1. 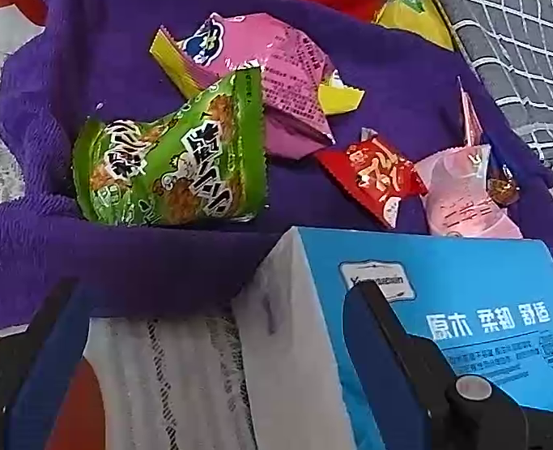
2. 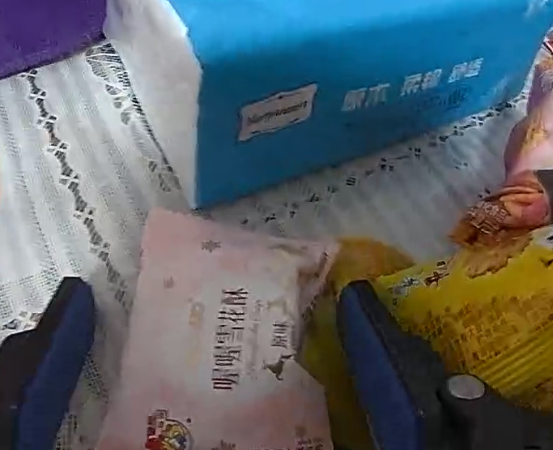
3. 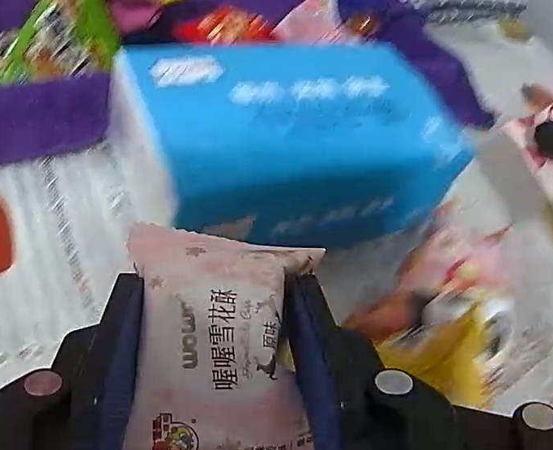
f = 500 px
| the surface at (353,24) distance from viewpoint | 32.3 cm |
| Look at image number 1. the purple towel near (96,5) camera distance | 25.5 cm |
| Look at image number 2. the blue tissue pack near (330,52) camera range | 11.7 cm |
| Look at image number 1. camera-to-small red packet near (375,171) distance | 25.7 cm |
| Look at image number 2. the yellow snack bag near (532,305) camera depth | 8.5 cm |
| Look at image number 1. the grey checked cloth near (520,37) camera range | 47.4 cm |
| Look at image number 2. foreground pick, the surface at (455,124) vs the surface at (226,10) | the surface at (226,10) |
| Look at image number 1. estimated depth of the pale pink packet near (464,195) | 27.3 cm |
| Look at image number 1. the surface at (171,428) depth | 16.1 cm |
